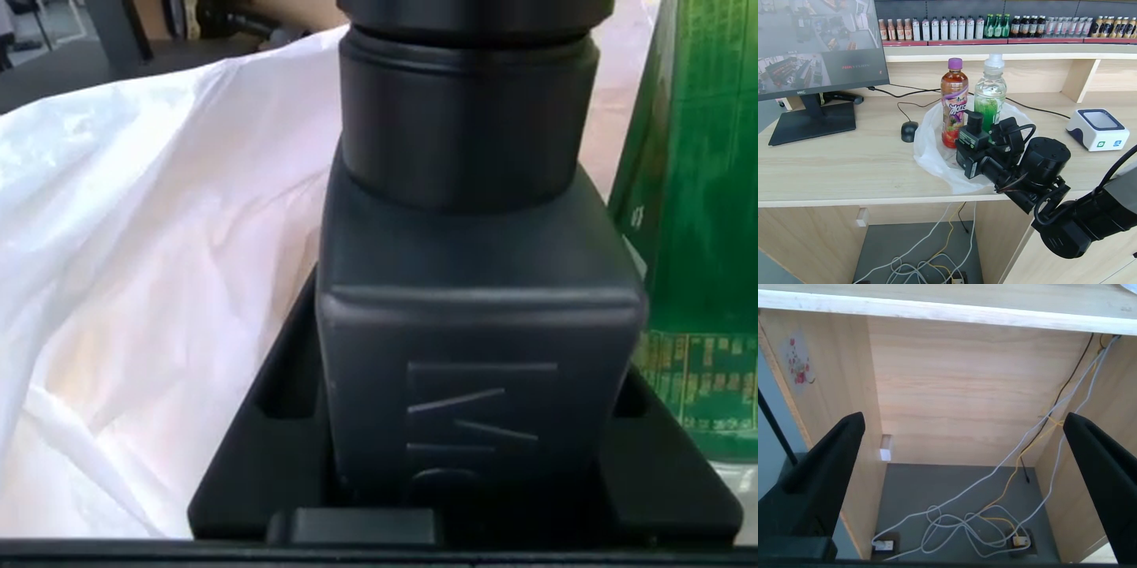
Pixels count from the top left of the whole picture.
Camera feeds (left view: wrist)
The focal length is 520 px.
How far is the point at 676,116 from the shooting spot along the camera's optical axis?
87 millimetres

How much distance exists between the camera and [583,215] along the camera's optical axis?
0.06 m

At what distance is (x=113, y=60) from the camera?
0.49 metres

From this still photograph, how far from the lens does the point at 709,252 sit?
0.10 m

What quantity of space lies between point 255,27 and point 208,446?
1.710 ft

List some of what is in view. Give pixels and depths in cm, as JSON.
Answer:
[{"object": "bag", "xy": [102, 300], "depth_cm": 14.1}, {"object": "black bottle", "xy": [471, 330], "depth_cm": 5.4}]

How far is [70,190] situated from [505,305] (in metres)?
0.12

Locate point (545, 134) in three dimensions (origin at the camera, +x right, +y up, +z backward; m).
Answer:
(0.020, 0.017, -0.060)

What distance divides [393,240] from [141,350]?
114mm

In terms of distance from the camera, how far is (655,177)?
97mm

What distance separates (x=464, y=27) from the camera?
0.178 feet

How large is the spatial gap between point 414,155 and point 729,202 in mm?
64

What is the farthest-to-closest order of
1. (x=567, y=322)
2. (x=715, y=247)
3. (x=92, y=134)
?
(x=92, y=134) > (x=715, y=247) > (x=567, y=322)

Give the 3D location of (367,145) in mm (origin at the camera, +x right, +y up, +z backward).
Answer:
(-1, 17, -65)

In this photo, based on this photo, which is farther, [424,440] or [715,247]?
[715,247]

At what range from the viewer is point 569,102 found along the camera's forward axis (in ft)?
0.20

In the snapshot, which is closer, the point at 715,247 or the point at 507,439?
the point at 507,439

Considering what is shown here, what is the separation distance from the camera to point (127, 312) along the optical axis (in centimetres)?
14.6
